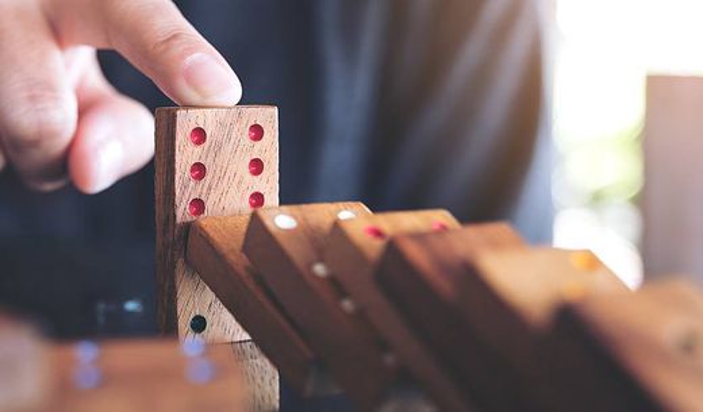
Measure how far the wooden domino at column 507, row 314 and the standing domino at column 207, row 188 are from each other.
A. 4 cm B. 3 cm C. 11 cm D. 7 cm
C
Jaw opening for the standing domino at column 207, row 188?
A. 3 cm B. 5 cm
A
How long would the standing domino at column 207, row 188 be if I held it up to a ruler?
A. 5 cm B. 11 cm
A
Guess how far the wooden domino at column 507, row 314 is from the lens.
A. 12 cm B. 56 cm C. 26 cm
C
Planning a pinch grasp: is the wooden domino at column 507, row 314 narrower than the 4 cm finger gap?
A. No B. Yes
B
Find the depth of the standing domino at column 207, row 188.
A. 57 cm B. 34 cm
B
